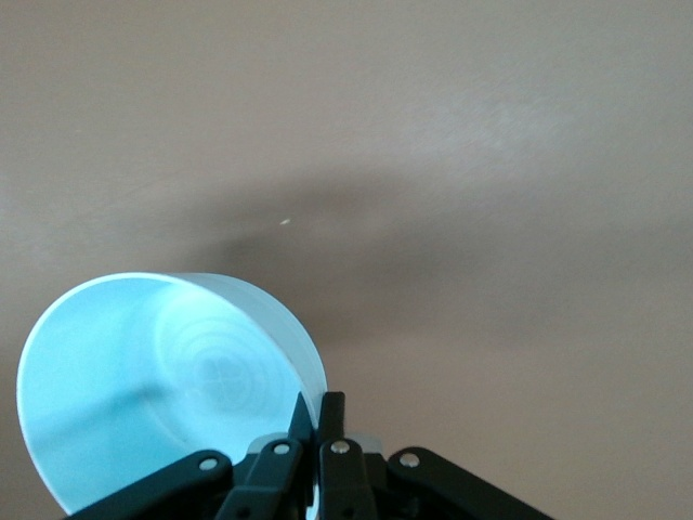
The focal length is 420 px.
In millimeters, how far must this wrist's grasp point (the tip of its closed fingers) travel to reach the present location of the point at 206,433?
110

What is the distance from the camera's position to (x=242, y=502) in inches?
3.48

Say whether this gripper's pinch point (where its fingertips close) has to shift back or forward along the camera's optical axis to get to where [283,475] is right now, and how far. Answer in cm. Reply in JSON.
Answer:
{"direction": "back", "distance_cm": 5.9}

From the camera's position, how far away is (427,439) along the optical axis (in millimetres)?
344

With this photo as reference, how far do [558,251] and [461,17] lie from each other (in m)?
0.18

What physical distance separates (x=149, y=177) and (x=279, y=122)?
0.11 m

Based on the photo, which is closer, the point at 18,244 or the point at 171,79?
the point at 171,79

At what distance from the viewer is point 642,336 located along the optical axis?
31.2 centimetres

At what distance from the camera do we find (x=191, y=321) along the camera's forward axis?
0.751 feet

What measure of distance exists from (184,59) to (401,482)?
317 millimetres

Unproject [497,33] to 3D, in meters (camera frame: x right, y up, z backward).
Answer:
(0.100, 0.155, -0.281)

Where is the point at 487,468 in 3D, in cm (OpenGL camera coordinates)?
(11.5, -17.1, -34.5)

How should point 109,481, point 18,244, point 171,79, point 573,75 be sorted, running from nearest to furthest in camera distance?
point 109,481 < point 573,75 < point 171,79 < point 18,244

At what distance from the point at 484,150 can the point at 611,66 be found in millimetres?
96

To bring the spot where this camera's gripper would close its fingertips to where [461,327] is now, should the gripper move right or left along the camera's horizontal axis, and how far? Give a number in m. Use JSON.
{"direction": "right", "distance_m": 0.097}

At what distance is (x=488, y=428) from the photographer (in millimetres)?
338

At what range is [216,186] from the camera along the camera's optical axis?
0.32 meters

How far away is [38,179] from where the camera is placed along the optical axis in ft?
1.10

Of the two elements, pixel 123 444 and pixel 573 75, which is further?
pixel 573 75

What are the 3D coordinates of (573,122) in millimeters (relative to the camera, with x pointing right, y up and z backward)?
(155, 96, -287)

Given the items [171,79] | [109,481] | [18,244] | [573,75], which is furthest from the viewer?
[18,244]

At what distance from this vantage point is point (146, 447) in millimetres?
225

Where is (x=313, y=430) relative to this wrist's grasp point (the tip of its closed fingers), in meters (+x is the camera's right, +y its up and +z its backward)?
(-0.001, 0.005, 0.028)

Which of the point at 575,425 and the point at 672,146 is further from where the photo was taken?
the point at 575,425

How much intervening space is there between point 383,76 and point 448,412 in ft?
0.86

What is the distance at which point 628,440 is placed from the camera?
32.7 centimetres

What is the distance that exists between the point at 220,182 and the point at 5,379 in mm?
273
